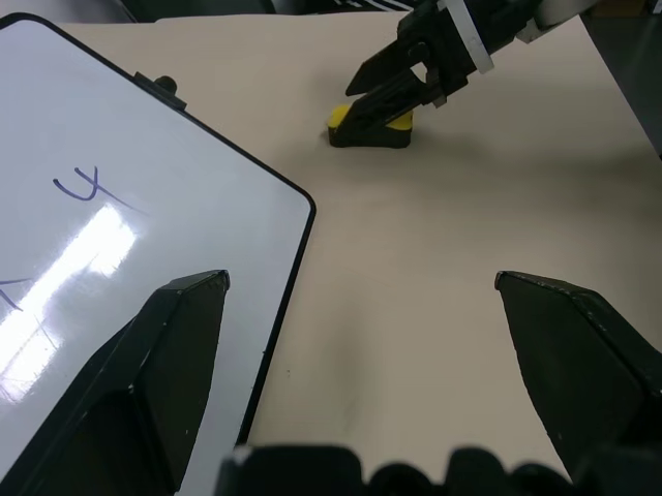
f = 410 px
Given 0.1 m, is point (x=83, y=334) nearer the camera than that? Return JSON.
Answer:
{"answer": false}
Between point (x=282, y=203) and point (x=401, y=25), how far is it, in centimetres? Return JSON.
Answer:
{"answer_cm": 15.7}
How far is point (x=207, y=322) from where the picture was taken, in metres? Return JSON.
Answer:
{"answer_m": 0.088}
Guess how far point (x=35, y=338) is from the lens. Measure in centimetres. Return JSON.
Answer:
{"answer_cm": 15.4}
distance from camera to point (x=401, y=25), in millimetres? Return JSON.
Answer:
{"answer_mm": 291}
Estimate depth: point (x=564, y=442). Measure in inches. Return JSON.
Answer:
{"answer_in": 2.9}
